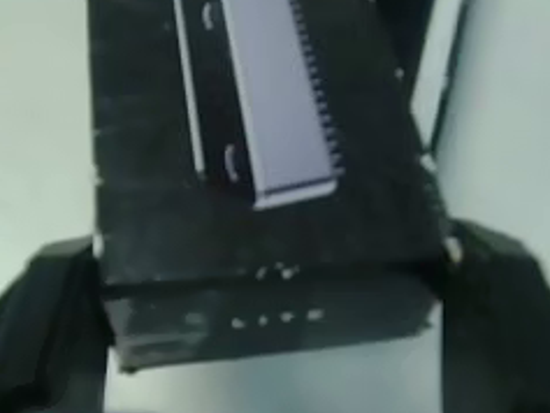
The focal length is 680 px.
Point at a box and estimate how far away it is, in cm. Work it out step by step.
Position in the image: (270, 205)
Opposite edges: (94, 120), (405, 86)
Apparent size = √((405 − 94)² + (120 − 86)²) = 313 px
Actual size ≈ 5.2 cm
Depth = focal length × actual size ÷ apparent size = 680 × 5.2 ÷ 313 = 11.3 cm
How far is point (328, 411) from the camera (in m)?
0.171
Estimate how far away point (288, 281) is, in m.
0.101
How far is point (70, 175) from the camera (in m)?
0.188
